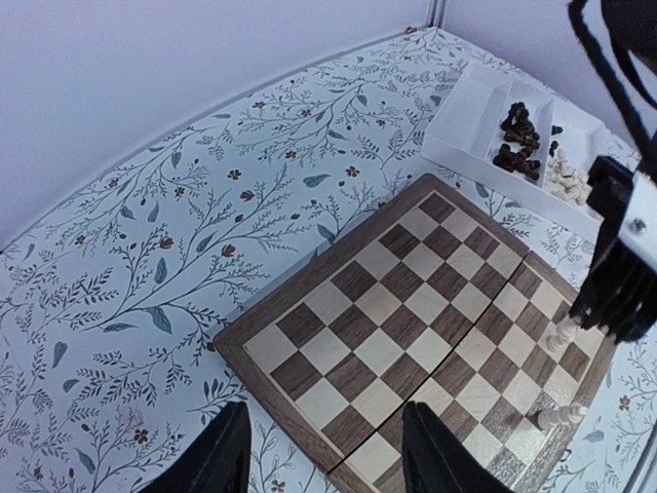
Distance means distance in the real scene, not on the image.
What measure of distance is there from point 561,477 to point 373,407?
20.1 centimetres

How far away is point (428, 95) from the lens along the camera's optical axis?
0.51 m

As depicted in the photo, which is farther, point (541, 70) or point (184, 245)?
point (541, 70)

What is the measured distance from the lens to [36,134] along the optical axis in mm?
329

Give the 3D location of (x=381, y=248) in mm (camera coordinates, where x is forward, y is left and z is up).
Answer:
(323, -52, -6)

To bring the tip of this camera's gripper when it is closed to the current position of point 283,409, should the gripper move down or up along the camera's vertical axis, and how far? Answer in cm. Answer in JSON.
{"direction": "down", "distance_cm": 7.6}

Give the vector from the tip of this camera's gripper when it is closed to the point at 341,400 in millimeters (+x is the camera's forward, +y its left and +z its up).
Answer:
(155, -12, -69)

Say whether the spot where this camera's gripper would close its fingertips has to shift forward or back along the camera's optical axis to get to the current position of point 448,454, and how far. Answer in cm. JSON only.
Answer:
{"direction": "back", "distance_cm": 3.0}

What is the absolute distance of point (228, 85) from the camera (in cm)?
50.5

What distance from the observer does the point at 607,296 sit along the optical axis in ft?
0.33

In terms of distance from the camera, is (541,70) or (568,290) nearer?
(568,290)

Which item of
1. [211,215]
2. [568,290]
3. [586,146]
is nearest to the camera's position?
[568,290]

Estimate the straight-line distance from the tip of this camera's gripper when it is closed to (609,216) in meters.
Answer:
0.18

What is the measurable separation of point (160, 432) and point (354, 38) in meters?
0.70

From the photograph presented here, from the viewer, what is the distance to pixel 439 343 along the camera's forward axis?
27.1cm

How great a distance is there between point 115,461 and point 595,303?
360 mm

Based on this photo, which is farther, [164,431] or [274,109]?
[274,109]

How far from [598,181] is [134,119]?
1.724 ft

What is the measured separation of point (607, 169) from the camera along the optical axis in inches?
5.72

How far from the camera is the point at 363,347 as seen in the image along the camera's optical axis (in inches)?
10.70

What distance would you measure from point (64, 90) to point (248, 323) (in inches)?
14.53

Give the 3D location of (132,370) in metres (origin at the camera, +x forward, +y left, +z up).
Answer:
(0.279, 0.180, -0.120)

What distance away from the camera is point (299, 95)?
50.2cm

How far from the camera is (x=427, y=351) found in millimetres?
268

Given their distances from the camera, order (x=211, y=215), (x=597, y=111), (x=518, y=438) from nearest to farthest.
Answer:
1. (x=518, y=438)
2. (x=211, y=215)
3. (x=597, y=111)

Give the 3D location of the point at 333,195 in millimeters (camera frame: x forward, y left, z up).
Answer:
(390, -9, 51)

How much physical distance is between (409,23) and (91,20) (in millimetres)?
648
